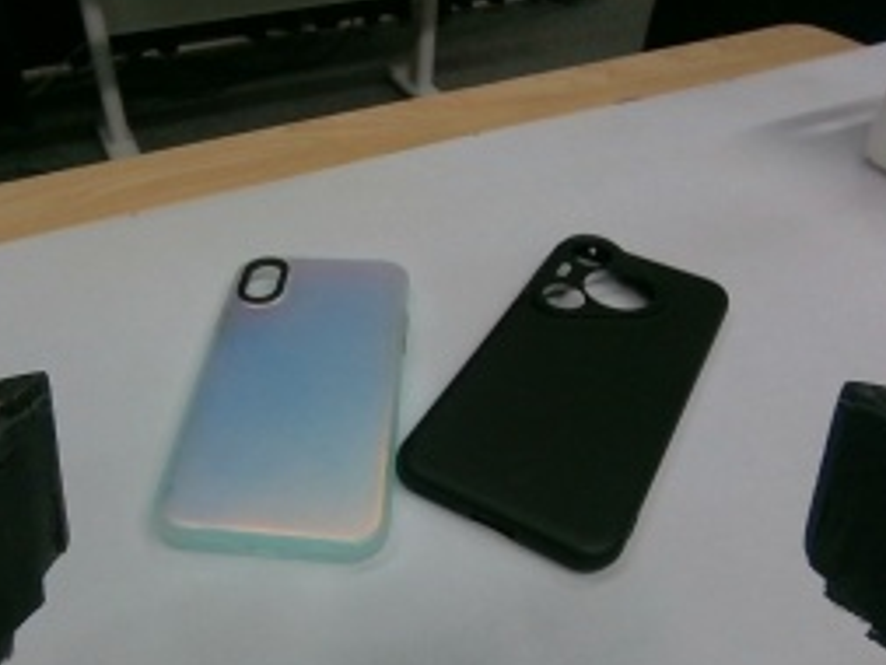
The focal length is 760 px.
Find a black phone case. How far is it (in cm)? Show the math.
Location: (537, 442)
Endpoints: (481, 347), (667, 438)
Span in pixels = sqrt((667 - 481)**2 + (438 - 347)**2) = 207 px
Real span ~ 7.4 cm
Depth = focal length * real span / span in pixels = 760 * 7.4 / 207 = 27.2 cm
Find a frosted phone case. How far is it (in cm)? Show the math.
Location: (278, 463)
Endpoints: (193, 396), (392, 415)
Span in pixels = sqrt((392 - 193)**2 + (415 - 396)**2) = 200 px
Real span ~ 7.1 cm
Depth = focal length * real span / span in pixels = 760 * 7.1 / 200 = 27.0 cm
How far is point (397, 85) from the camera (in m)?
1.97
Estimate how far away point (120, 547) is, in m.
0.24
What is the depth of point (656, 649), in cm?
21.6
